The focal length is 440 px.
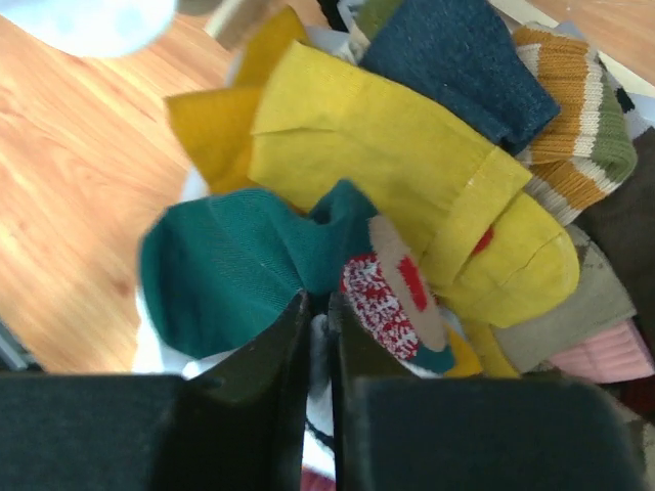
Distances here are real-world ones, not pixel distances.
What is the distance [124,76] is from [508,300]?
38.2cm

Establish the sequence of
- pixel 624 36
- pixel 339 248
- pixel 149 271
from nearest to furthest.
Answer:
1. pixel 339 248
2. pixel 149 271
3. pixel 624 36

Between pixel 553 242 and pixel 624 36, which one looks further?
pixel 624 36

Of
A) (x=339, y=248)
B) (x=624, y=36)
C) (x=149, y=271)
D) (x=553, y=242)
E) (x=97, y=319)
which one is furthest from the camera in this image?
(x=97, y=319)

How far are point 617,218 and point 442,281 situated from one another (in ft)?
0.270

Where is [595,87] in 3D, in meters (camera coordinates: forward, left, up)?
(0.158, -0.099, 0.058)

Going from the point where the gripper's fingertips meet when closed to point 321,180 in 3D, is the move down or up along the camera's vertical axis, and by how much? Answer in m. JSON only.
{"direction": "up", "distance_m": 0.050}

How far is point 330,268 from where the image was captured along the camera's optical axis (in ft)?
0.468

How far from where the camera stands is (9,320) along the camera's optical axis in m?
0.435

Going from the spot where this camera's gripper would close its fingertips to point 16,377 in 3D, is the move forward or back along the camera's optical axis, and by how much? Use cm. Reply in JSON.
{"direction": "back", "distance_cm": 11.4}

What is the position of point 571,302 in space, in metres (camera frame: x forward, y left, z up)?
(0.221, -0.125, -0.029)

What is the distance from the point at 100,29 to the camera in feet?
0.696

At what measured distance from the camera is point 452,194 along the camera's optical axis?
0.182 metres

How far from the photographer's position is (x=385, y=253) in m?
0.158

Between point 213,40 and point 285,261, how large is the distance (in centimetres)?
29.7

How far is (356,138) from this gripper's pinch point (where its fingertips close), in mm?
75

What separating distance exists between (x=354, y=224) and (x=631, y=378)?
0.166 meters

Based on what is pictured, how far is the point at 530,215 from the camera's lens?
17.7cm

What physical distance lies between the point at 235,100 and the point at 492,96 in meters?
0.117

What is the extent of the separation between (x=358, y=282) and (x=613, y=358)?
0.509ft

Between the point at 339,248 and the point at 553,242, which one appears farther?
the point at 553,242

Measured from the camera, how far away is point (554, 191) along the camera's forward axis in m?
0.191

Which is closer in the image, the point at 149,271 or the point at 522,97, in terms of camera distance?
the point at 522,97

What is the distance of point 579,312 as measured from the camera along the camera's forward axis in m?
0.219

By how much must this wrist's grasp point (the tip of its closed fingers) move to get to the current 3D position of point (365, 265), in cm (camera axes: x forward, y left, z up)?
(0.1, -1.4, 1.2)

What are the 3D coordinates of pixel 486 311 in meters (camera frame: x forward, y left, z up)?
(0.211, -0.077, -0.032)

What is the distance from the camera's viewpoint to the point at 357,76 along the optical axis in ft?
0.563
